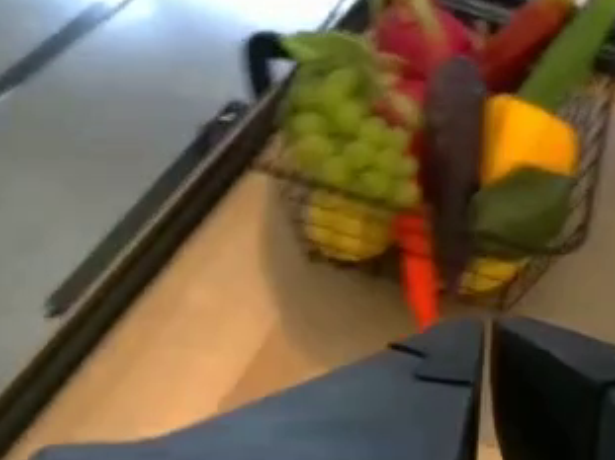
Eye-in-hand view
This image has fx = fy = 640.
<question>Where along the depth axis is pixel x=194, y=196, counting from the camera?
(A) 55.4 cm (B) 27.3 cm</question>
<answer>(A) 55.4 cm</answer>
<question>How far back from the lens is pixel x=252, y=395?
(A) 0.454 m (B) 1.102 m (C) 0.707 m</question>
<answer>(A) 0.454 m</answer>
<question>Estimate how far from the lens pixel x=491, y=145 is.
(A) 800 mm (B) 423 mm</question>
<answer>(B) 423 mm</answer>
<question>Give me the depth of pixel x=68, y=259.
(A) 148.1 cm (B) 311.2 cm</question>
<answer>(A) 148.1 cm</answer>
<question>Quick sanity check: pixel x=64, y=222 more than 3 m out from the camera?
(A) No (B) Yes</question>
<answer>(A) No</answer>
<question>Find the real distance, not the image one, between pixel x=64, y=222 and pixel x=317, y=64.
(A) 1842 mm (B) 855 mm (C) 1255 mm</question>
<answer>(C) 1255 mm</answer>
